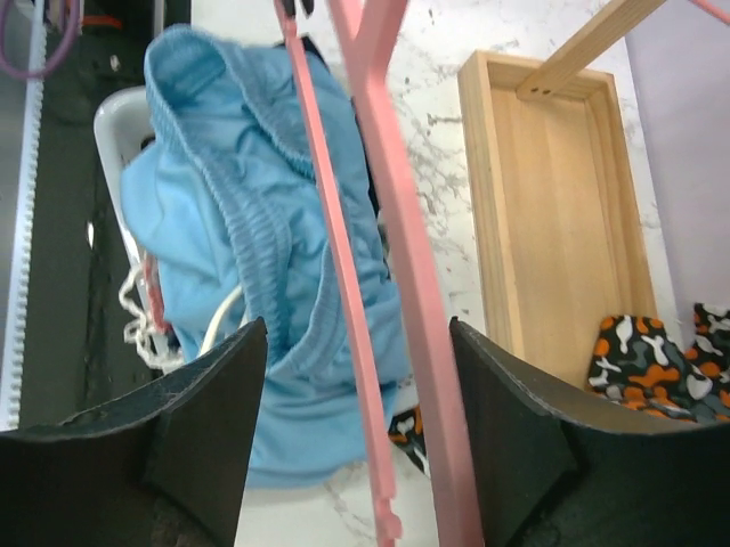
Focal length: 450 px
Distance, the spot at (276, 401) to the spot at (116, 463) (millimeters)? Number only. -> 278
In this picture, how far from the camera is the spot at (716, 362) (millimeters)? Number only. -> 621
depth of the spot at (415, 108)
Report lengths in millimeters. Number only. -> 606
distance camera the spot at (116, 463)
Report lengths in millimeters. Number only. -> 60
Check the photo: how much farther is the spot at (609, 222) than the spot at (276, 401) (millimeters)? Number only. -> 323
